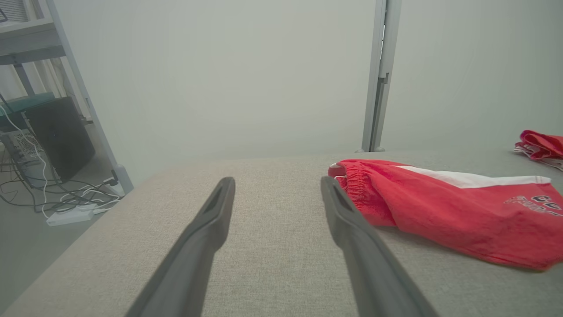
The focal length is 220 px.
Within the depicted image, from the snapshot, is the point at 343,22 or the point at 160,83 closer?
the point at 343,22

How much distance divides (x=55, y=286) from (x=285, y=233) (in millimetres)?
276

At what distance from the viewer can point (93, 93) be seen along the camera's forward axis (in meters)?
0.688

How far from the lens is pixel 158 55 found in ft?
2.132

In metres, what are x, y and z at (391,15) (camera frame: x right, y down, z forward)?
(0.325, -0.457, 0.622)

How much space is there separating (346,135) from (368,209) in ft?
1.822

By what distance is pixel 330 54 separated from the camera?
658mm

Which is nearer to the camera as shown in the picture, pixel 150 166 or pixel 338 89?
pixel 338 89

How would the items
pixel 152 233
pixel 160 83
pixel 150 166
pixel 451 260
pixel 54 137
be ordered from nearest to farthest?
pixel 451 260
pixel 152 233
pixel 160 83
pixel 150 166
pixel 54 137

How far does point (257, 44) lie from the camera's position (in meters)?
0.644

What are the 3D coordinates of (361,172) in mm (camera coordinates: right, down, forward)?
(96, 5, 259)

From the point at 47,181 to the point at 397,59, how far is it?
1.809 meters

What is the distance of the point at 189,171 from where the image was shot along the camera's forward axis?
46.4 cm

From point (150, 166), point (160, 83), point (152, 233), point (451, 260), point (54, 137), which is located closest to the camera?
point (451, 260)

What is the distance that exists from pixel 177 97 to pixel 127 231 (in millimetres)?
533

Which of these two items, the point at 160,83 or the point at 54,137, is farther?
the point at 54,137

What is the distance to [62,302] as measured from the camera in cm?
21.3

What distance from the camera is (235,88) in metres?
0.697

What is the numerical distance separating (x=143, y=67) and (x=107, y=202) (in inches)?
29.92

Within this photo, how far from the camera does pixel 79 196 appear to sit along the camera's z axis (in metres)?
1.072

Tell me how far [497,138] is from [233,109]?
0.984 metres

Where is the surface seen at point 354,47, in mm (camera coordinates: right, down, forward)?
(223, -373, 652)

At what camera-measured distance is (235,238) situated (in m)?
0.267
